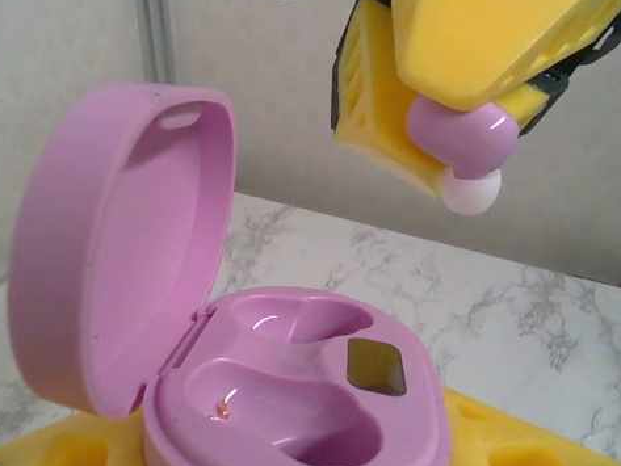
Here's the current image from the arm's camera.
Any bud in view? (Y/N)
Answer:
Y.
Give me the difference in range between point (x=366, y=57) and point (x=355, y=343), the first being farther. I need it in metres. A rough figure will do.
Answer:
Around 0.04 m.
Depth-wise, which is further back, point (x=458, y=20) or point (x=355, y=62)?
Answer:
Point (x=355, y=62).
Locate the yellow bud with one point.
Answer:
Not in frame.
